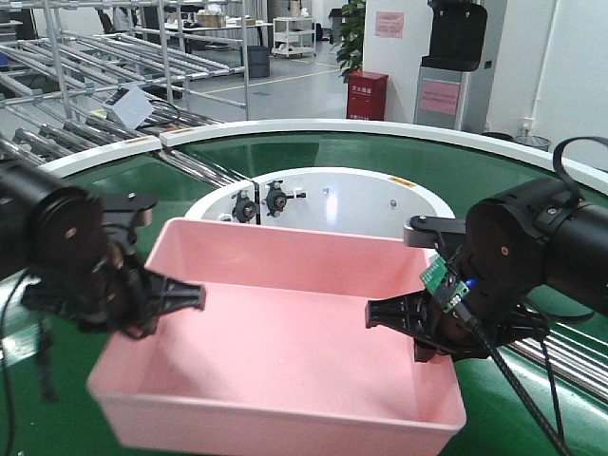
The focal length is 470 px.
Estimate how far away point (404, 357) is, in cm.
56.9
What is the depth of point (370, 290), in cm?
63.0
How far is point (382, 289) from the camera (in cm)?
62.7
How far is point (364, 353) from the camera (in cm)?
56.6
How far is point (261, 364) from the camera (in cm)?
54.3
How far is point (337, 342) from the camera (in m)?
0.577
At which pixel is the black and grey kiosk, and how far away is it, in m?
(452, 88), 3.313 m
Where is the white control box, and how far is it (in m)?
(125, 103), 1.992 m
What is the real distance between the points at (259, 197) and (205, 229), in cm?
69.4
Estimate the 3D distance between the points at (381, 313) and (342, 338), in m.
0.156
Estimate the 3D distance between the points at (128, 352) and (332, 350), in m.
0.235
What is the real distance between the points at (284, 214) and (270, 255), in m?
0.749
